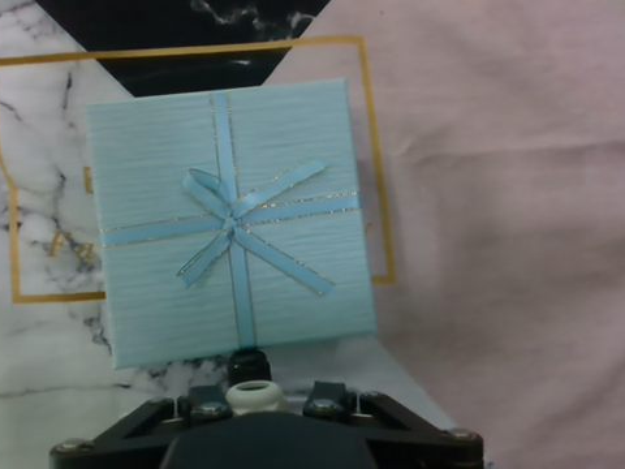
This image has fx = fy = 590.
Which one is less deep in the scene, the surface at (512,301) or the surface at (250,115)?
the surface at (250,115)
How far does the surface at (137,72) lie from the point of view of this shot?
0.396 metres
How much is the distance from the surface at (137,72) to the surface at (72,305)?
0.164 metres
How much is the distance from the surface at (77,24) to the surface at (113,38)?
0.026 metres
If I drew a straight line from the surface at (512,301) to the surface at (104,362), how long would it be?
0.287 metres
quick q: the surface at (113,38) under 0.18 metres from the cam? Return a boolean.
false
